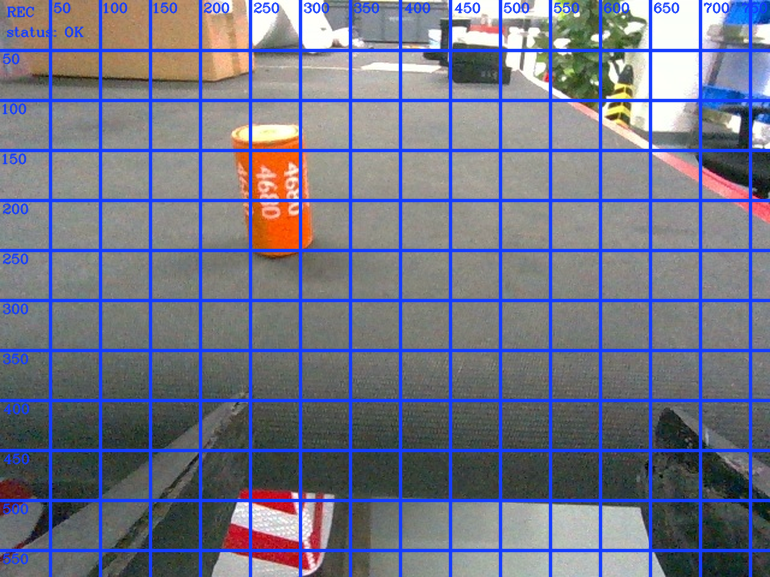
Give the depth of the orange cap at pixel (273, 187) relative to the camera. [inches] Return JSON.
{"value_in": 12.3}
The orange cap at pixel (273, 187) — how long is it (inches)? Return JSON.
{"value_in": 3.4}
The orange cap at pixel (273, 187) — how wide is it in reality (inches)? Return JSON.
{"value_in": 1.7}
